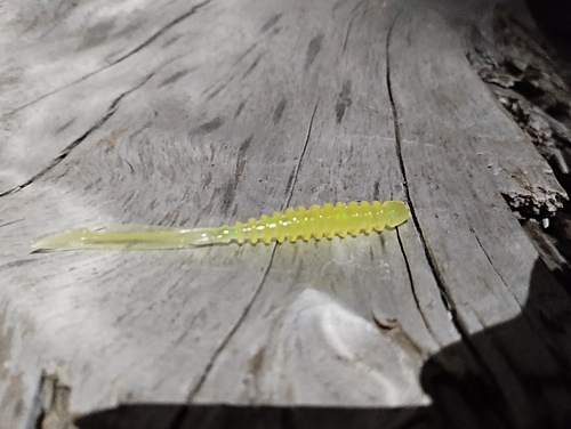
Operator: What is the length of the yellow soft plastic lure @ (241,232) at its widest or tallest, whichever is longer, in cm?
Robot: 5.4cm.
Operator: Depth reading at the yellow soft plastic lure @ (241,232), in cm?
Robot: 11.7cm.
